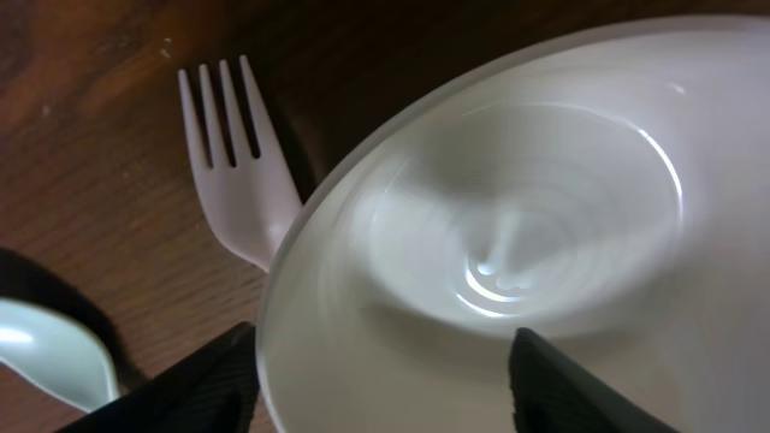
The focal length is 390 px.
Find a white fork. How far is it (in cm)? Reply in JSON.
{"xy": [247, 191], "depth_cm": 9.8}
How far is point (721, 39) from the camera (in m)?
0.081
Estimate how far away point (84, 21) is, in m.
0.090
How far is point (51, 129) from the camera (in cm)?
10.1
